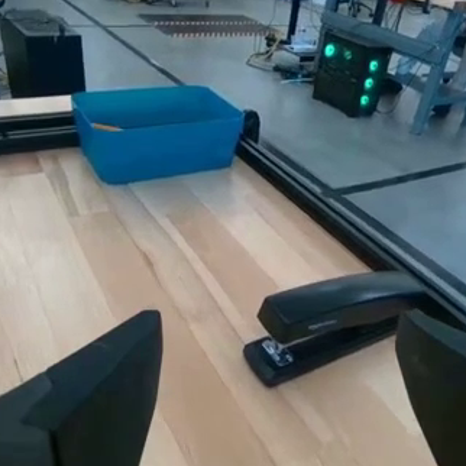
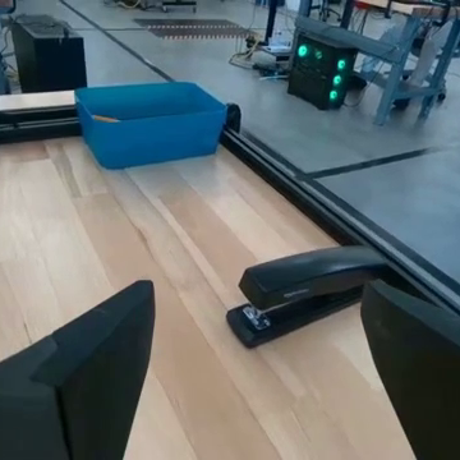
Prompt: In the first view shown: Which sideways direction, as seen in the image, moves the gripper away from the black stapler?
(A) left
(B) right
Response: A

